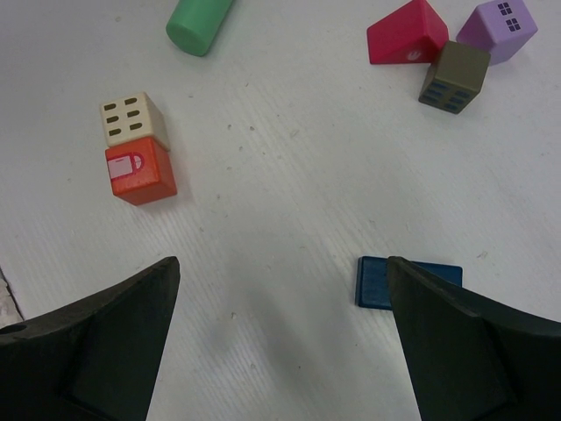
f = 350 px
**Question:** Which side of the green cylinder at pixel (194, 25), left or right from the camera's view, can a gripper come in from sideways with no risk of bumping the purple block at pixel (500, 26)?
**Answer:** left

**Question:** If the camera pans right, does the orange cube at pixel (138, 166) leave the frame earlier or later than whatever is at the centre right now?
**Answer:** earlier

**Question:** Which way should the wrist shift in the image, left or right, to go from hovering above the orange cube at pixel (138, 166) to hovering above the purple block at pixel (500, 26)?
**Answer:** right

**Question:** In the picture, if the blue block at pixel (372, 293) slid a little to the left, would the sideways gap between the blue block at pixel (372, 293) and the green cylinder at pixel (194, 25) widen?
**Answer:** no

